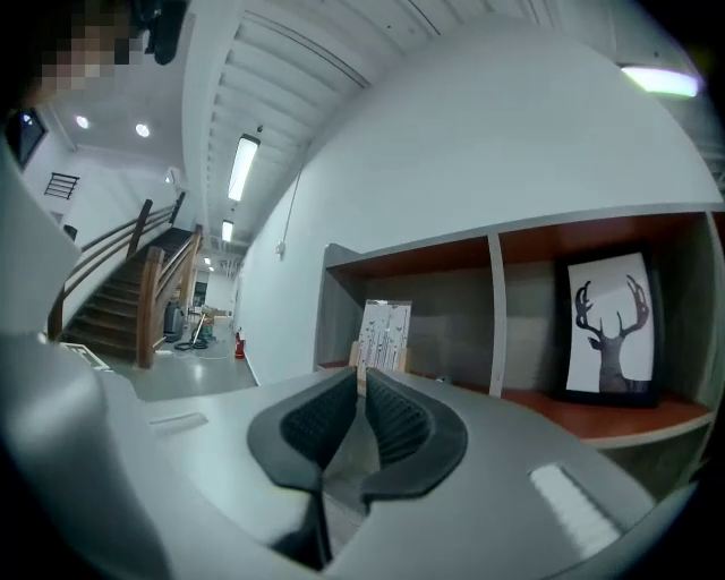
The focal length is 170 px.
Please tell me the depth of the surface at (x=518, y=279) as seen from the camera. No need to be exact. About 22 cm
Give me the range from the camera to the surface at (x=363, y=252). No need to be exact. About 54 cm
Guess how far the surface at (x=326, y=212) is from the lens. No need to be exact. About 80 cm
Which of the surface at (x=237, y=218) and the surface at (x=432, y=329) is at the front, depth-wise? The surface at (x=432, y=329)
